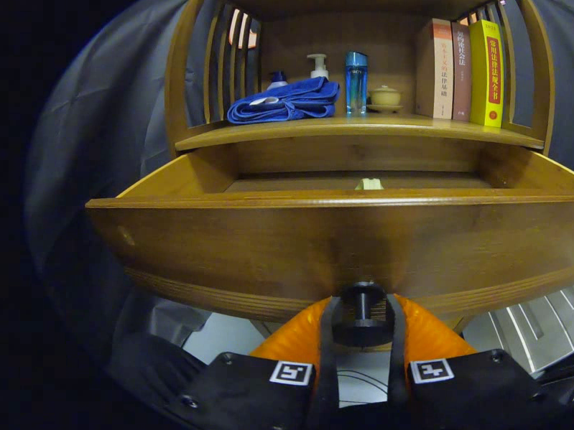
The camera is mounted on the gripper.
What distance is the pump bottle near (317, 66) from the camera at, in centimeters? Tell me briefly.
The z-distance from the camera to the pump bottle near (317, 66) is 47.4cm.
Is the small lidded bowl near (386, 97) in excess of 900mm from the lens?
No
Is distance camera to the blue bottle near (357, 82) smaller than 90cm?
Yes
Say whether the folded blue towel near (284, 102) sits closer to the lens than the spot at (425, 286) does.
No
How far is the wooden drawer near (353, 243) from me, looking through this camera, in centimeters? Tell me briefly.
The depth of the wooden drawer near (353, 243) is 12.1cm.
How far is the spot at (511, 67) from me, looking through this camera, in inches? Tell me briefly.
The estimated depth of the spot at (511, 67) from the camera is 7.0in.
